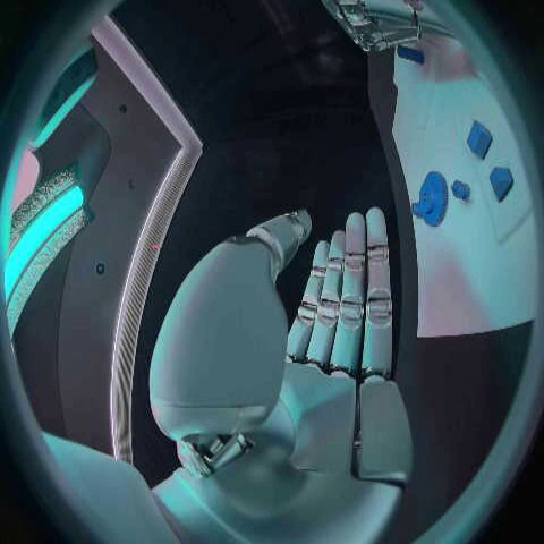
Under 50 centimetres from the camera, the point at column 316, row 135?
no

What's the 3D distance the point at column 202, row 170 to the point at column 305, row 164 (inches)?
roughly 36.7 inches

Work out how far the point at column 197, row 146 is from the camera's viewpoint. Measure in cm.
roughly 123.3 centimetres

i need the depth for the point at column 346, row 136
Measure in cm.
roughly 73.4 centimetres

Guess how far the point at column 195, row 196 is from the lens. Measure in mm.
roughly 1122 millimetres

